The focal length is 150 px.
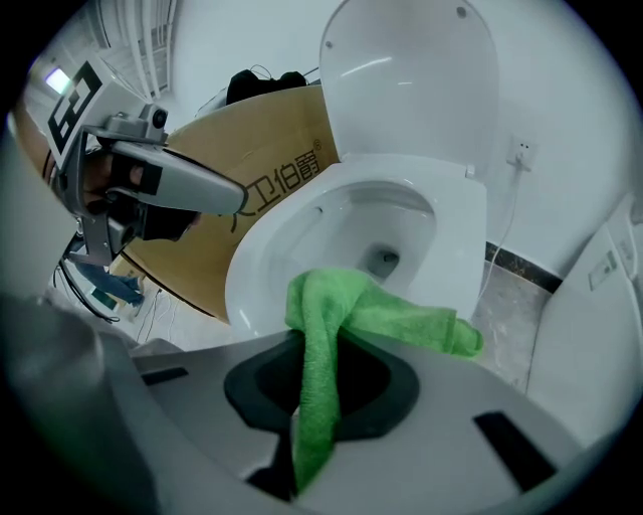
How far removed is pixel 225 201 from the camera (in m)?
0.10

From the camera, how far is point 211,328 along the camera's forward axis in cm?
64.5

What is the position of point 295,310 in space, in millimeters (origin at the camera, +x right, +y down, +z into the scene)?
(-20, 41, 104)

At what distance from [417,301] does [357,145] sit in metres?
0.38

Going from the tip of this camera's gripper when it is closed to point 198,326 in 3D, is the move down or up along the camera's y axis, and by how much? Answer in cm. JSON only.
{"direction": "down", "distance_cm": 36.5}

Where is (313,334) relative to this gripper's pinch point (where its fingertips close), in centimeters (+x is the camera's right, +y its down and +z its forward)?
(0.0, -0.1, -1.6)

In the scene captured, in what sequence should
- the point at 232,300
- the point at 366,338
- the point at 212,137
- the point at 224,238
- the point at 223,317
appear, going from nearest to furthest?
1. the point at 366,338
2. the point at 232,300
3. the point at 212,137
4. the point at 224,238
5. the point at 223,317

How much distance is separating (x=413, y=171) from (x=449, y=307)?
25.1 cm

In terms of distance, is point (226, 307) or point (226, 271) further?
point (226, 271)

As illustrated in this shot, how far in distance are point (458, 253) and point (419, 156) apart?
0.23 meters

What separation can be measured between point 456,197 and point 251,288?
0.34 metres

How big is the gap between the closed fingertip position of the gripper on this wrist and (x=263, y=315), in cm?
10.4

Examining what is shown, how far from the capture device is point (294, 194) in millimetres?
331

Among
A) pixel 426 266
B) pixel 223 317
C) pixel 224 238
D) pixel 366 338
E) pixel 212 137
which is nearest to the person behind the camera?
pixel 366 338

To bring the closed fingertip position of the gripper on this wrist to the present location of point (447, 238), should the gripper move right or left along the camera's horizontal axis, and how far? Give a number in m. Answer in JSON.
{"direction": "right", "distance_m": 0.163}

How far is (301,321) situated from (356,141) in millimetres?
407

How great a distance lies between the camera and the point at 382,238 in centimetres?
41.6

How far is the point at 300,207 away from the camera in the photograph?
0.977ft

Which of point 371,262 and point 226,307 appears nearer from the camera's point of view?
point 226,307

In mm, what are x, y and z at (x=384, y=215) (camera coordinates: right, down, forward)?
(159, -99, 381)

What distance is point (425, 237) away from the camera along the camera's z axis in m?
0.29

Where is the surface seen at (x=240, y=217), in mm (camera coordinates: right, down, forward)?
(-217, -92, 360)

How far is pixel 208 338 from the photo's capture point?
2.015 feet

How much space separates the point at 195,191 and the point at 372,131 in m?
0.36

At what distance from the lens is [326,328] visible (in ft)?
0.31

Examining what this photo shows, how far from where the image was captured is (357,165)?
1.069ft

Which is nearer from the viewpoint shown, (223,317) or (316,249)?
(316,249)
